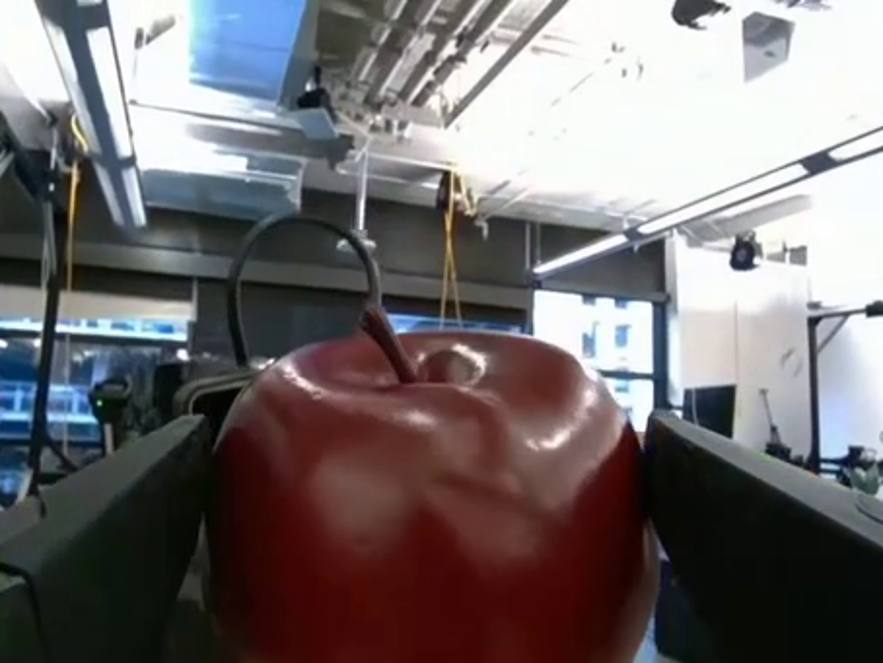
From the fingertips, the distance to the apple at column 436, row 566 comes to 3.1 cm.
